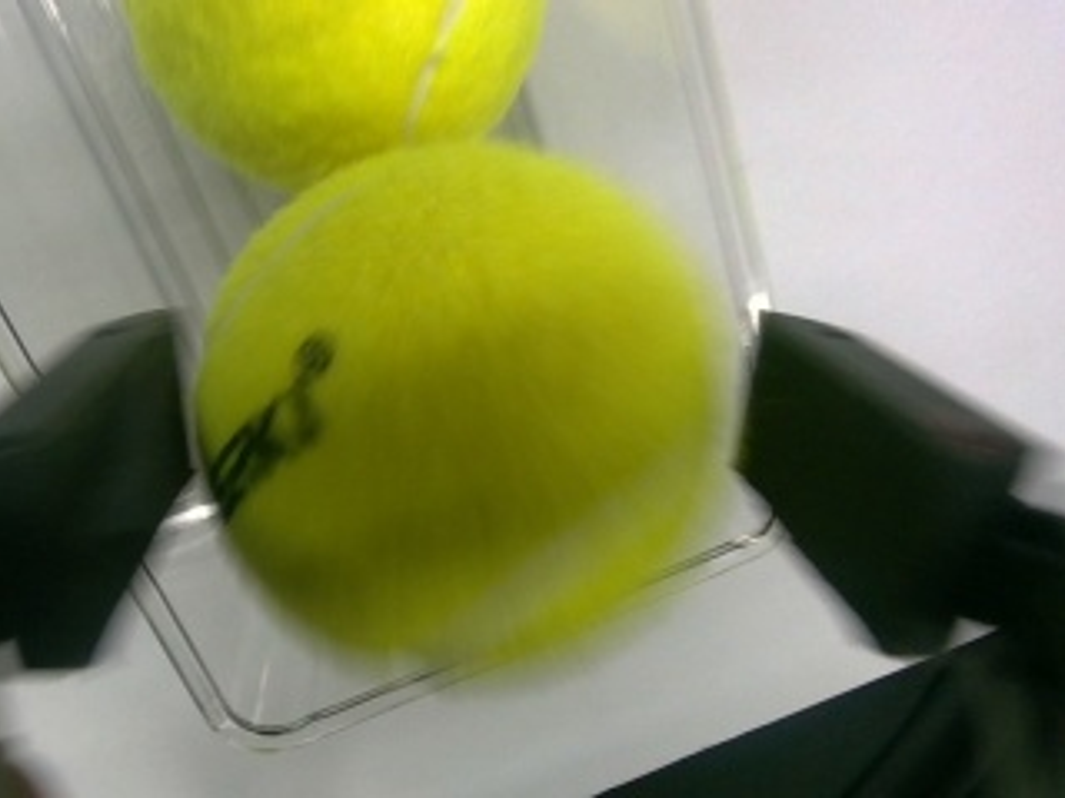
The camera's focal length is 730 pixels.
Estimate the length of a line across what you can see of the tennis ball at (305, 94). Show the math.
Actual size ≈ 5.3 cm
Opposite edges: (158, 94), (514, 94)
Apparent size = 514 − 158 = 356 px
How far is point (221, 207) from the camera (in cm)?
15.8
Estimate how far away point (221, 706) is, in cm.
19.5
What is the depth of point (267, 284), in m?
0.08
